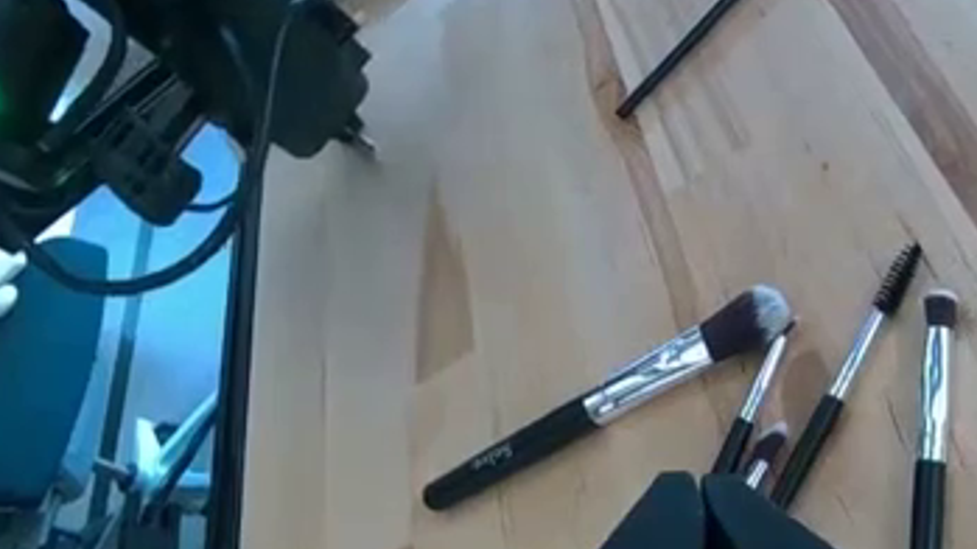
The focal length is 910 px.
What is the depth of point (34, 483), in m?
1.296
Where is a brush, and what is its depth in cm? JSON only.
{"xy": [748, 323], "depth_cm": 28.7}
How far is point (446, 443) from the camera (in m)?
0.347
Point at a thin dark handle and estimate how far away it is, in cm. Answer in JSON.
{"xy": [536, 443], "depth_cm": 31.2}
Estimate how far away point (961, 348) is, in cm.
25.6
